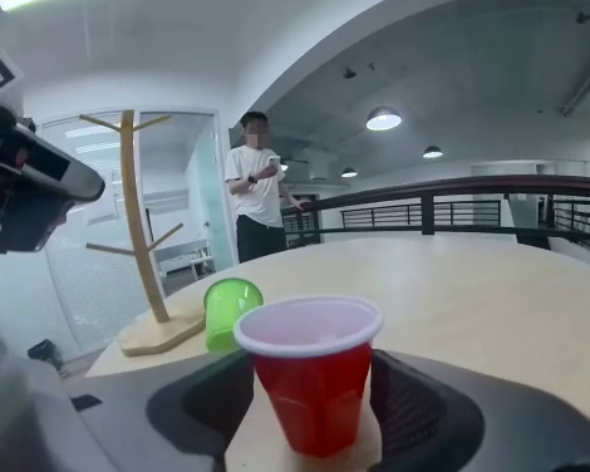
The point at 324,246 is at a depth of seventy-two centimetres.
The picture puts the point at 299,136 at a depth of four hundred eighty-four centimetres.
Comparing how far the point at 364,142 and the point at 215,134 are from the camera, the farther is the point at 364,142.
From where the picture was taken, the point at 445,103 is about two hundred ninety-eight centimetres away.
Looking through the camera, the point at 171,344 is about twenty centimetres away.
